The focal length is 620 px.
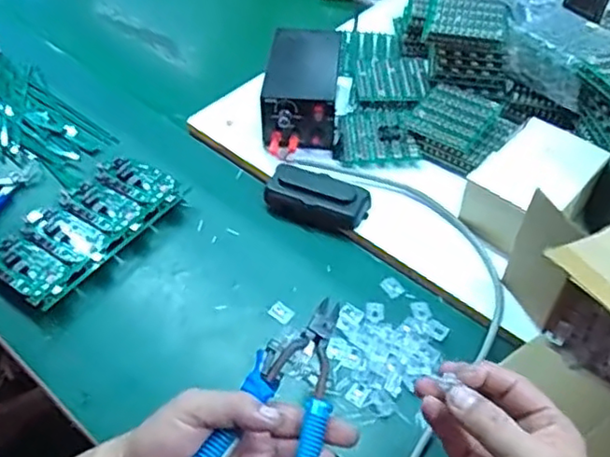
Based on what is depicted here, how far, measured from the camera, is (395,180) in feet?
2.200

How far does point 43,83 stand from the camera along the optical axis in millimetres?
808

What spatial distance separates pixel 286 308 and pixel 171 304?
0.110 meters

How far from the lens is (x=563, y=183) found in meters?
0.576

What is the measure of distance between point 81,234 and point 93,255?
0.103 ft

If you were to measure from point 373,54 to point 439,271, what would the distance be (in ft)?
1.112

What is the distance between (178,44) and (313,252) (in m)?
0.444

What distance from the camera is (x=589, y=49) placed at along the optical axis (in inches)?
25.75

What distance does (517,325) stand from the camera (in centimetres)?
54.2

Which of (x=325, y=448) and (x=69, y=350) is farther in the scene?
(x=69, y=350)

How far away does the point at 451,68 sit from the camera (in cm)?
73.6

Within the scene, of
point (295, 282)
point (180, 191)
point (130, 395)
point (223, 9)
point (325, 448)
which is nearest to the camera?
point (325, 448)

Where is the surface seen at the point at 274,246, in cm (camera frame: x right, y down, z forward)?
(-3.1, 1.8, 62.1)

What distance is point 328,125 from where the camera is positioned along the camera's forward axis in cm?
67.3

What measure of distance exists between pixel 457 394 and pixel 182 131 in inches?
19.38

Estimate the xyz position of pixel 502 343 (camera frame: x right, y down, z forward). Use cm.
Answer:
(17.1, 10.0, 53.5)

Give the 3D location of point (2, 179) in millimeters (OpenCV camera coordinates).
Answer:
(-330, -54, 673)

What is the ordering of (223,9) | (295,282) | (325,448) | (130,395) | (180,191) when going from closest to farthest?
1. (325,448)
2. (130,395)
3. (295,282)
4. (180,191)
5. (223,9)

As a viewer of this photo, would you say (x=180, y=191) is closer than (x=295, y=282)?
No

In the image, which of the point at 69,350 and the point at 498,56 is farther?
the point at 498,56

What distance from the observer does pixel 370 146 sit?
69.1cm

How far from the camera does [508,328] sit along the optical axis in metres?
0.541

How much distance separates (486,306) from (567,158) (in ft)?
0.542
